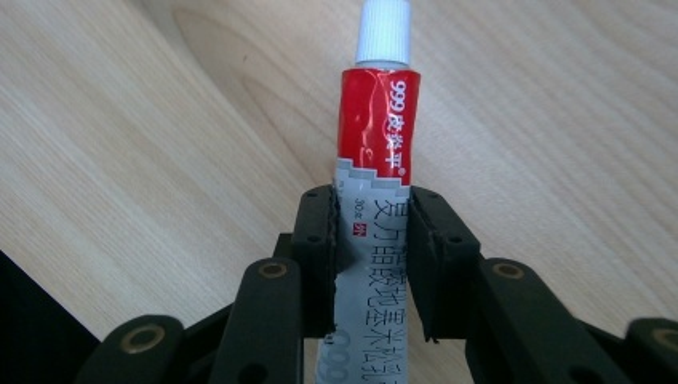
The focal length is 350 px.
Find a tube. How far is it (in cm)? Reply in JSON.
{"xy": [363, 351], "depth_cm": 9.6}
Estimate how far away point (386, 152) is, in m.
0.092
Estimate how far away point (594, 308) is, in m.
0.141
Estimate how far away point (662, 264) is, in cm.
13.8
